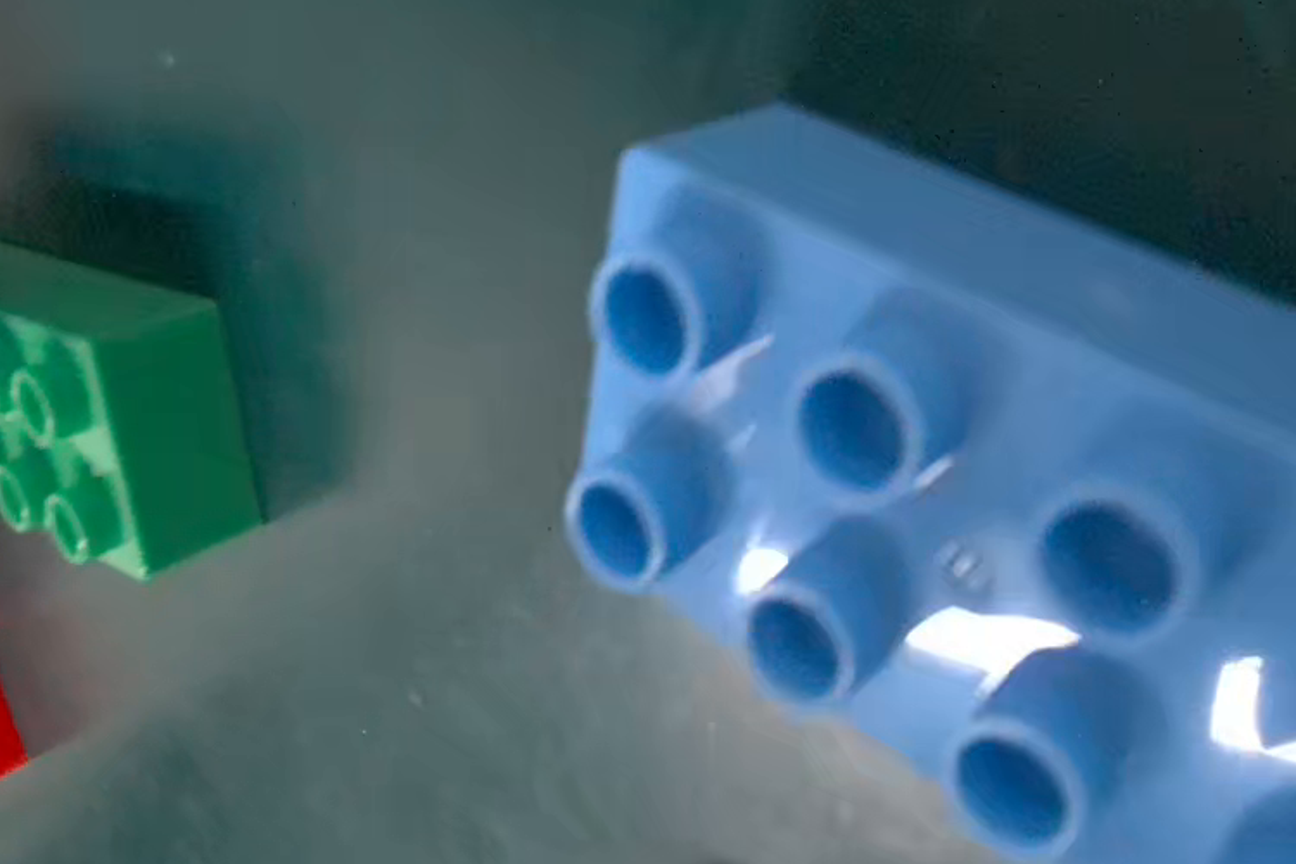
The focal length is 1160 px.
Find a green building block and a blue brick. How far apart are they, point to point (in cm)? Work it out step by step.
Green building block: at (102, 451), depth ≈ 15.1 cm
Blue brick: at (1277, 624), depth ≈ 6.4 cm
Difference across the image ≈ 10.3 cm
Depth difference = 15.1 − 6.4 = 8.7 cm
Distance = √(difference across the image² + depth difference²) = √(10.3² + 8.7²) = 13.5 cm
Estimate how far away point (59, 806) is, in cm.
27.4
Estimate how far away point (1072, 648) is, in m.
0.072
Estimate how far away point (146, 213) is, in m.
0.163
